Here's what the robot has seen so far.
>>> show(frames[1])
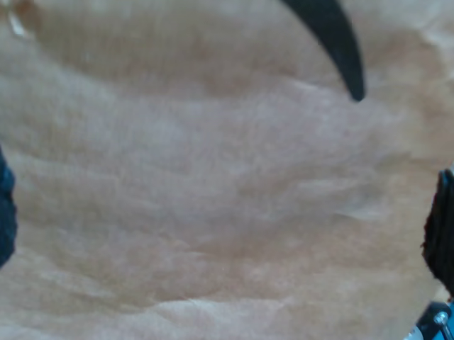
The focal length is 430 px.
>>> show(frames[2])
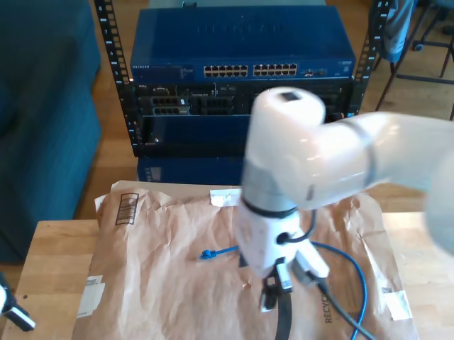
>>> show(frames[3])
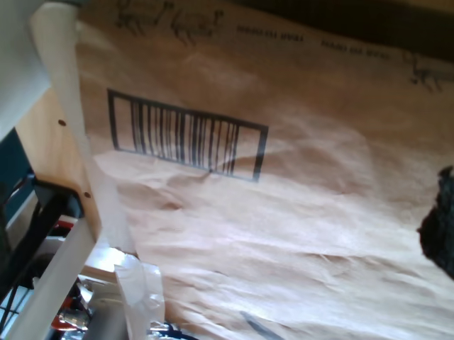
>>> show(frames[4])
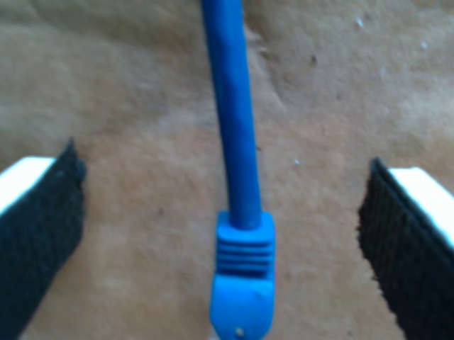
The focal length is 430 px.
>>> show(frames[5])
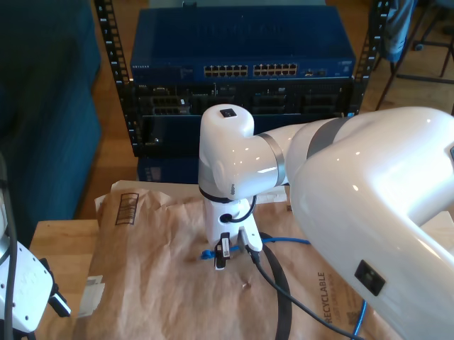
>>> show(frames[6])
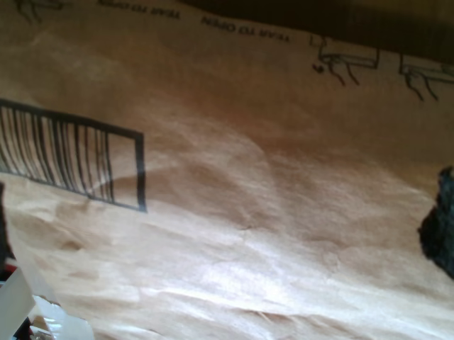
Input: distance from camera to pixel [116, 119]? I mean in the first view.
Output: about 20.6 centimetres
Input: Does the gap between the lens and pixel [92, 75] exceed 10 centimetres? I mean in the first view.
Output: yes
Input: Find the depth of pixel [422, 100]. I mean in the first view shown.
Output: about 22.9 centimetres
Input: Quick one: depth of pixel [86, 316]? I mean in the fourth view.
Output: about 10.6 centimetres
